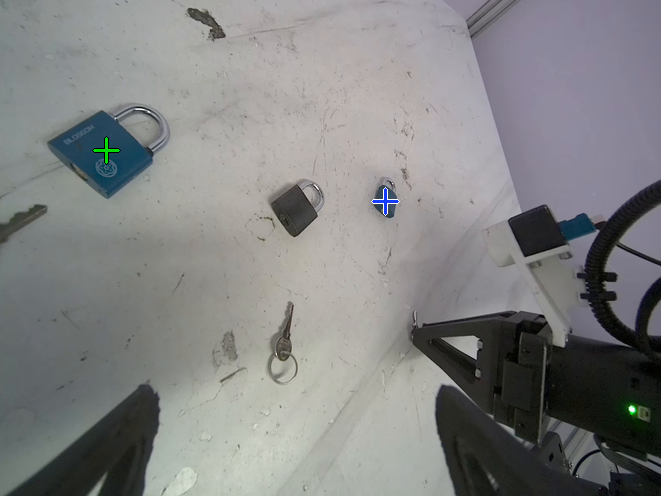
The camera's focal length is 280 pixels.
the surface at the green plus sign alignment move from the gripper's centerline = 4.3 inches left, then 2.4 inches up
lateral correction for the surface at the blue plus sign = 3.7 inches right
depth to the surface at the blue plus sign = 11.7 inches
